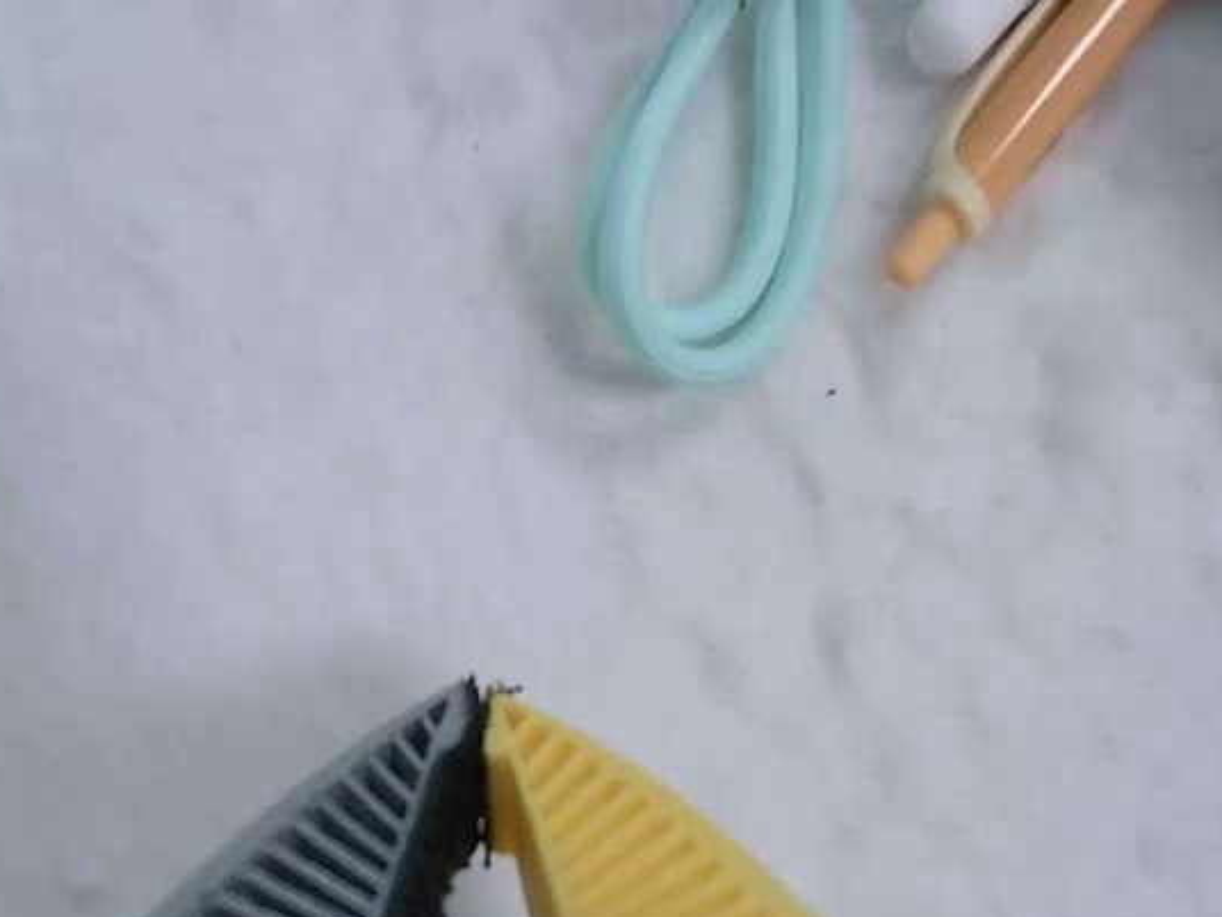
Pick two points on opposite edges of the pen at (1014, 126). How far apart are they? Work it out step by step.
Actual size ~ 1.5 cm
Edges: (970, 92), (1047, 153)
Apparent size = sqrt((1047 - 970)**2 + (153 - 92)**2) = 98 px
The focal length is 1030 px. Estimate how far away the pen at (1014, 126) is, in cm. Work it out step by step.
Depth = focal length * actual size / apparent size = 1030 * 1.5 / 98 = 15.8 cm
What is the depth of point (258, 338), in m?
0.17
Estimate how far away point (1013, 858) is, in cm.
16.2
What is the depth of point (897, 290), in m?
0.17
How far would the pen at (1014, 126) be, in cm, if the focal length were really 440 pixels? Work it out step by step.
Depth = focal length * actual size / apparent size = 440 * 1.5 / 98 = 6.7 cm
